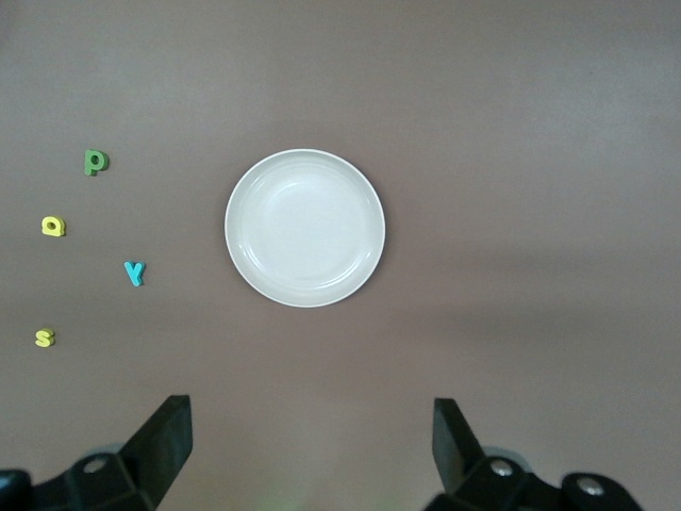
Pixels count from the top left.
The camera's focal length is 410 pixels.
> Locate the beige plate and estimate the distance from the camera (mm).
(305, 226), 529 millimeters
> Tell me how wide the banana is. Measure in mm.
I can't tell, because I don't see any banana.
